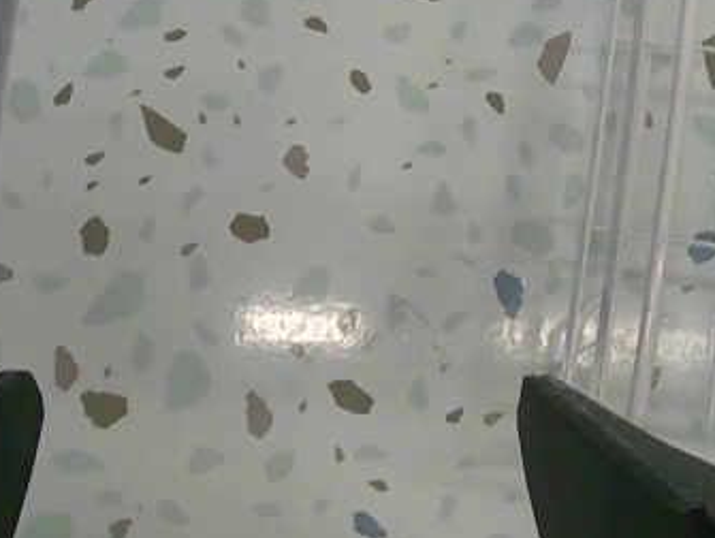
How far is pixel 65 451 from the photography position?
1.240ft

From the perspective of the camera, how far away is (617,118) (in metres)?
0.392

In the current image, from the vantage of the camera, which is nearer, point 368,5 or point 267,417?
point 267,417

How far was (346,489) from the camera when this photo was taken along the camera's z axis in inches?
14.44

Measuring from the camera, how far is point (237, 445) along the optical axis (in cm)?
37.4

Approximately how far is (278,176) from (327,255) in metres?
0.046

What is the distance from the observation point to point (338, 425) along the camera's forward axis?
14.67 inches

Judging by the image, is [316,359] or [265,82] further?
[265,82]

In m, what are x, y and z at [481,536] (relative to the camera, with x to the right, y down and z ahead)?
(0.053, 0.114, 0.360)

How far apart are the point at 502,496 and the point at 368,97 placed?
19.4cm

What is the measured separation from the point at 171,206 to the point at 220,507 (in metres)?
0.142

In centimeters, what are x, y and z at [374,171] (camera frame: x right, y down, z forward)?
(0.8, -4.6, 39.5)

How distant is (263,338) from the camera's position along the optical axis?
38.3cm

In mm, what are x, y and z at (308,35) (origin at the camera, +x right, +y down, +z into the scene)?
(-25, -116, 411)

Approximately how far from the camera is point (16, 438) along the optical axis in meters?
0.134

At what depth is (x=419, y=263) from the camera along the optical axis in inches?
15.14

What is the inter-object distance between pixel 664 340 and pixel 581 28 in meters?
0.153

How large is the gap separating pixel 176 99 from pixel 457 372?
0.191m

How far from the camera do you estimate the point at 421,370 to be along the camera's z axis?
0.375 metres

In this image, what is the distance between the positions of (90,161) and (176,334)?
98mm

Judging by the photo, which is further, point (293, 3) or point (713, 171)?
point (293, 3)
